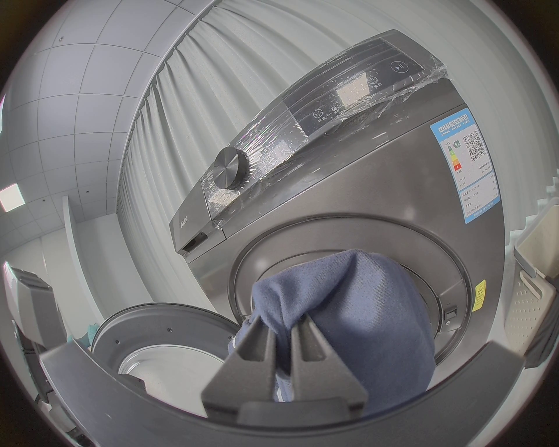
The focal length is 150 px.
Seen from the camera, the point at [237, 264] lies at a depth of 26.1 cm.
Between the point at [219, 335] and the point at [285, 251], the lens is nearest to the point at [285, 251].
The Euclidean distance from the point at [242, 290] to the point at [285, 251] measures 14.5 cm.
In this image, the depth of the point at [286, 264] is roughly 22.2 cm.
